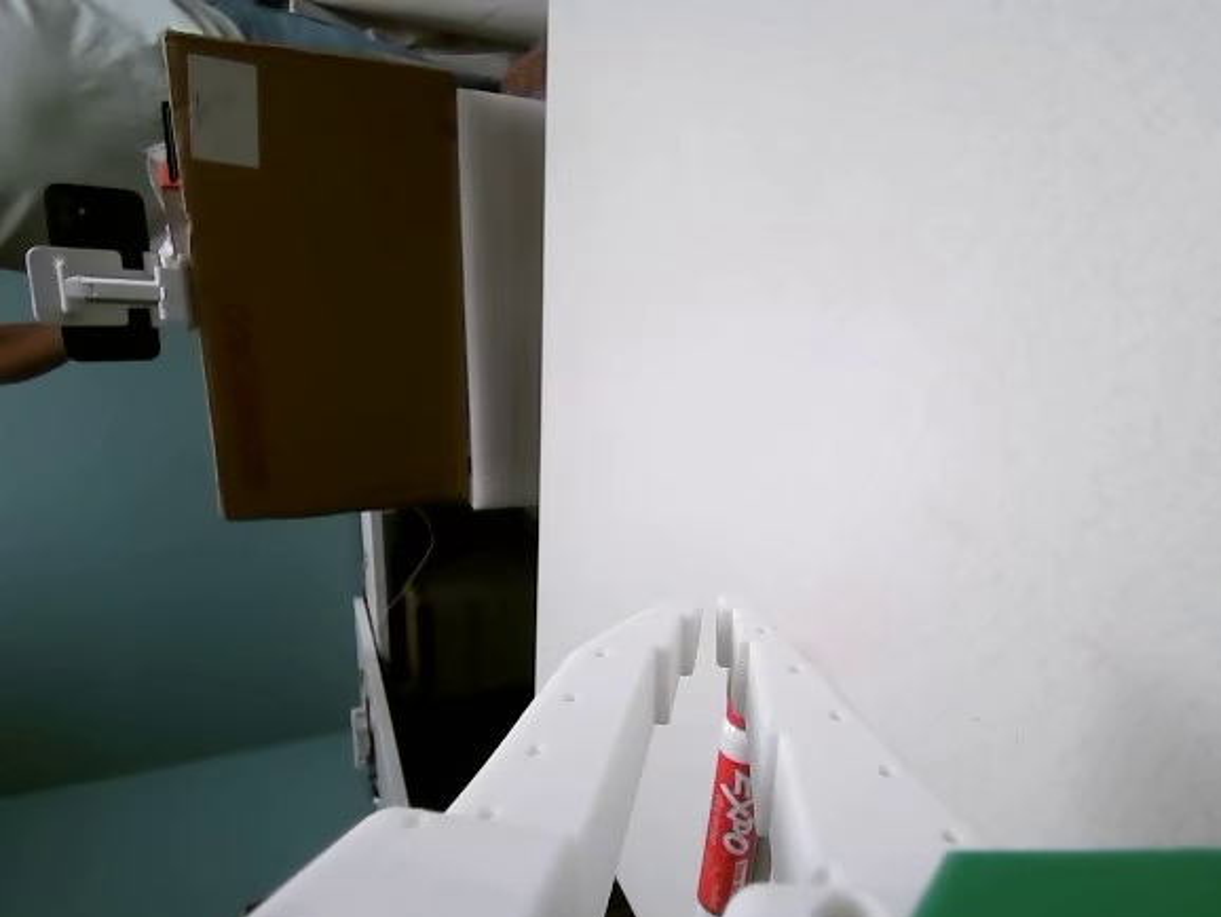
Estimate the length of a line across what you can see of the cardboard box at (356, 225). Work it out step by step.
Real size ≈ 46.4 cm
Opposite edges: (348, 57), (372, 508)
Size in the image = √((372 - 348)² + (508 - 57)²) = 452 px
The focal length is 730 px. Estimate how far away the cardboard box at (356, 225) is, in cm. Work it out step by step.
Depth = focal length × real size / size in the image = 730 × 46.4 / 452 = 74.9 cm
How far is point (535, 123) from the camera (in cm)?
79.1
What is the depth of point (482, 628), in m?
3.348
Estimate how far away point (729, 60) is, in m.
0.239
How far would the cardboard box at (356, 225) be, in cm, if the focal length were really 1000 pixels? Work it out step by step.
Depth = focal length × real size / size in the image = 1000 × 46.4 / 452 = 102.7 cm
